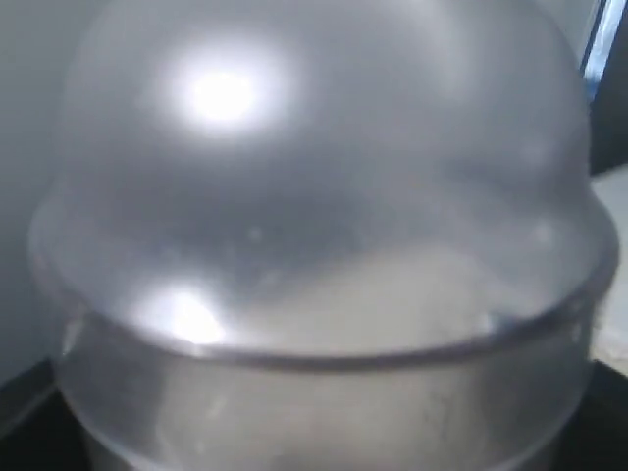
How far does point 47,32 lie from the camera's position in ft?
2.213
